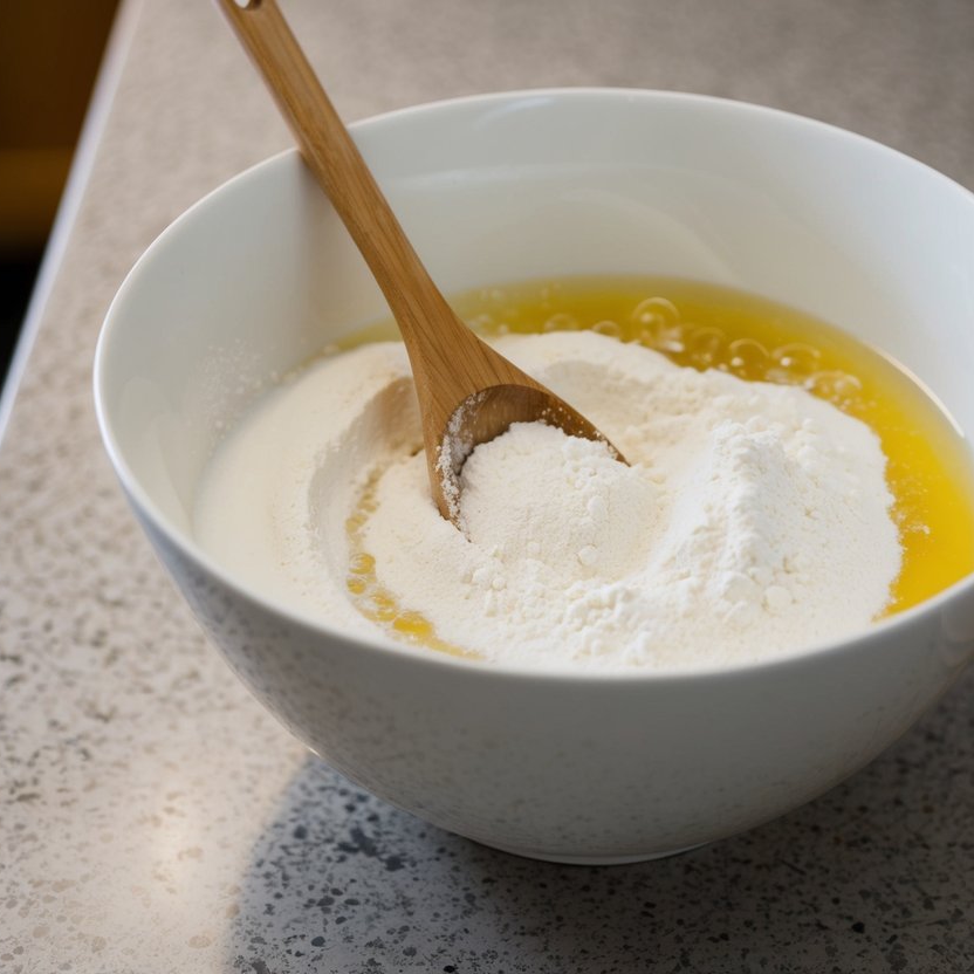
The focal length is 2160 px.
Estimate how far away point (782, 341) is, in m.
0.643
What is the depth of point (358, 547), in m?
0.555
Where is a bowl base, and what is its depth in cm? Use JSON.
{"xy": [588, 859], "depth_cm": 52.9}
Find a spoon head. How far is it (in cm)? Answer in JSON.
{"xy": [494, 424], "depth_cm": 58.4}
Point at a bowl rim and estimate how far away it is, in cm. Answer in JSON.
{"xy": [603, 676], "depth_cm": 44.2}
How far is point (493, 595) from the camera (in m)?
0.526
